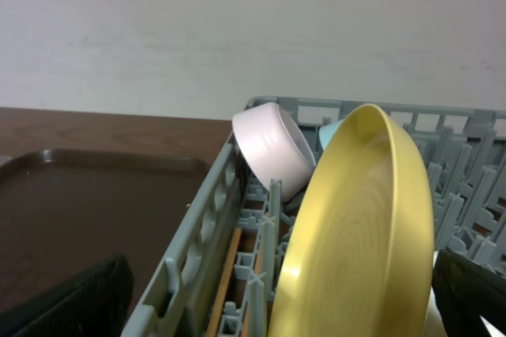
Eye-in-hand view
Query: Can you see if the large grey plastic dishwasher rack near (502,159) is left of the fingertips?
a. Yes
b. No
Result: b
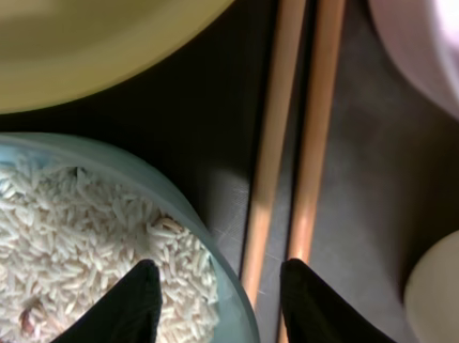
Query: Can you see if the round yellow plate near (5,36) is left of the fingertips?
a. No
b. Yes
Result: b
